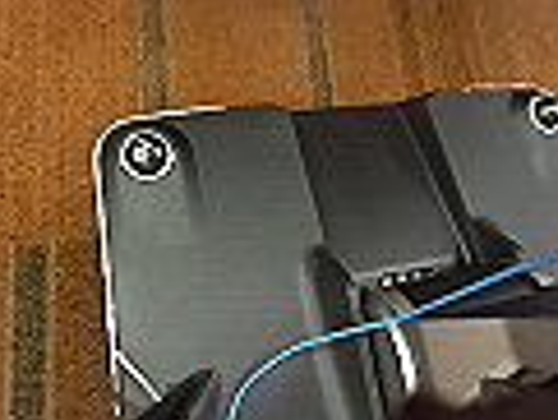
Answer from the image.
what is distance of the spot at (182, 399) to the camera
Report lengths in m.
0.106m.
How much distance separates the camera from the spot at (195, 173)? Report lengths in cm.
45.9cm.
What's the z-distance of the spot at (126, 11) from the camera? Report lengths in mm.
779mm.
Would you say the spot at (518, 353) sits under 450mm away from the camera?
Yes.
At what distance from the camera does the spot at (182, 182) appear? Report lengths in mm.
453mm.
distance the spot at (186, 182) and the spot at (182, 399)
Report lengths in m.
0.364m.
